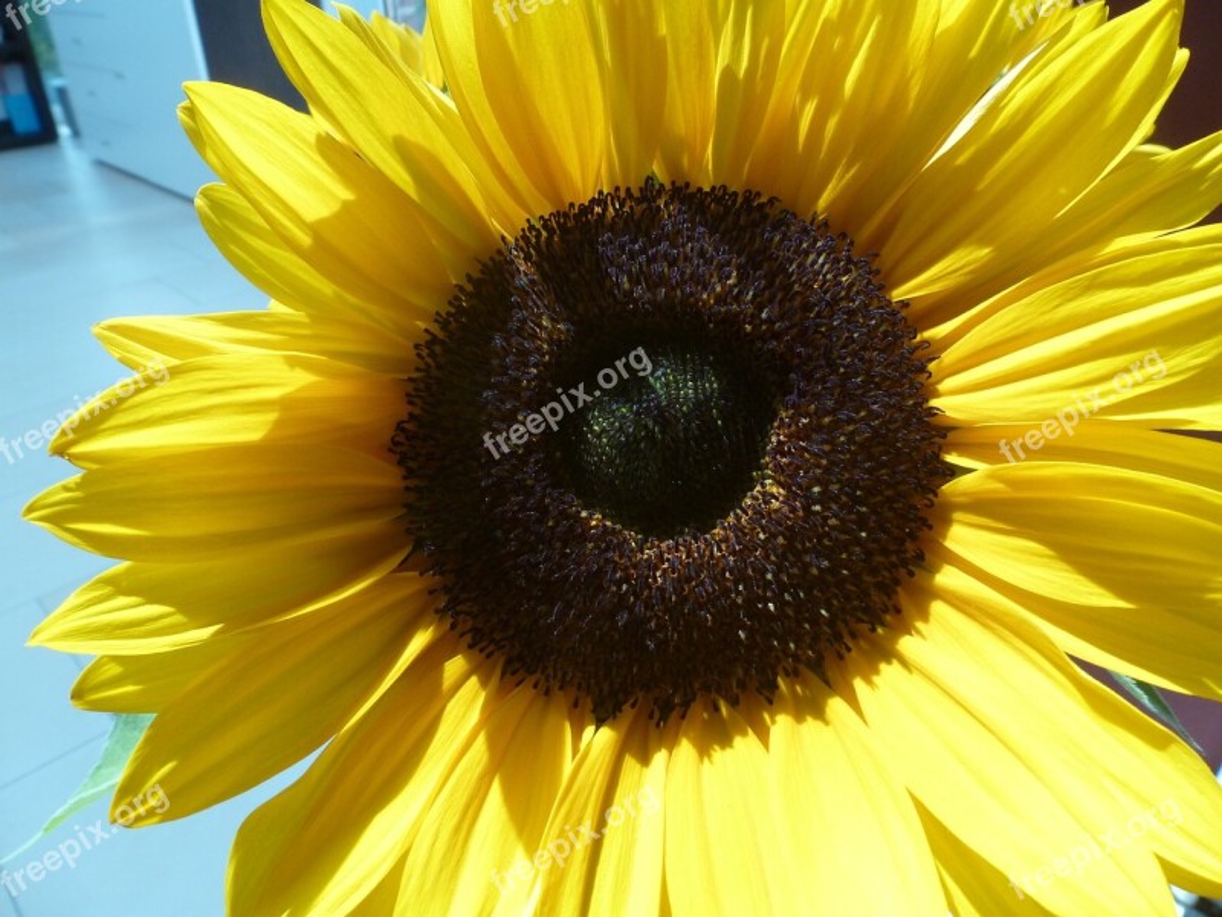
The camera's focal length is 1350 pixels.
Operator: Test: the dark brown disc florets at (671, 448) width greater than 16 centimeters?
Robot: No
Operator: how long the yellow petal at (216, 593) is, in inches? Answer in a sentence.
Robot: Based on the photo, the length of the yellow petal at (216, 593) is estimated at 2.3 inches.
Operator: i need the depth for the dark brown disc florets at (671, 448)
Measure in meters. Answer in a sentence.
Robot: From the viewpoint of this photo, the dark brown disc florets at (671, 448) is 0.229 meters away.
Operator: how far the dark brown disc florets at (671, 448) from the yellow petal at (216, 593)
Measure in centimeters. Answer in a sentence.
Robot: The actual distance between the dark brown disc florets at (671, 448) and the yellow petal at (216, 593) is close to 7.8 centimeters.
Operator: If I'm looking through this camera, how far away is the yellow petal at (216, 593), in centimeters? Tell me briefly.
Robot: The yellow petal at (216, 593) sits 20.9 centimeters from the camera.
